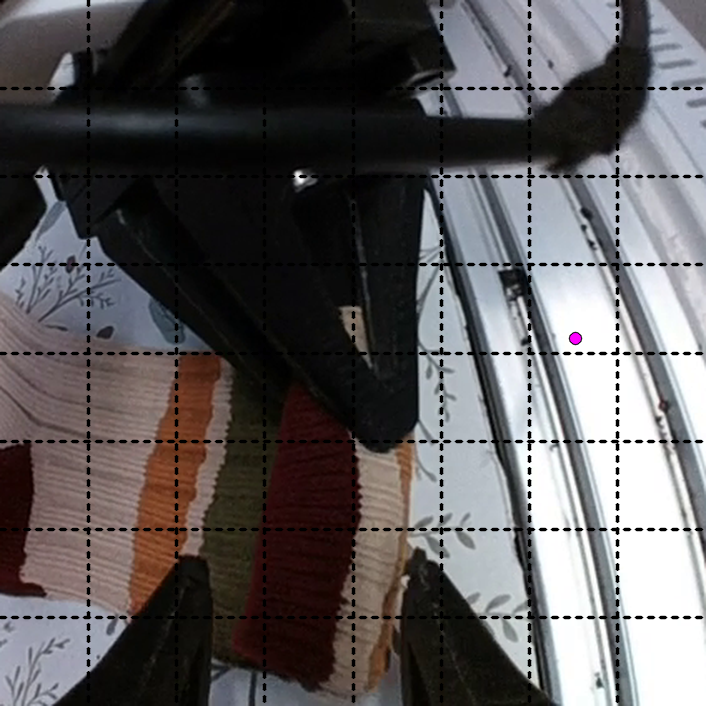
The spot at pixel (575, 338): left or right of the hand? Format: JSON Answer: {"result": "right"}
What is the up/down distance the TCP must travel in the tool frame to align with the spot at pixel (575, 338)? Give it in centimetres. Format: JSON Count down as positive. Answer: {"down_cm": -1.6}
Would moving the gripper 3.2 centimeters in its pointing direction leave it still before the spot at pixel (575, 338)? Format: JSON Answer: {"result": true}
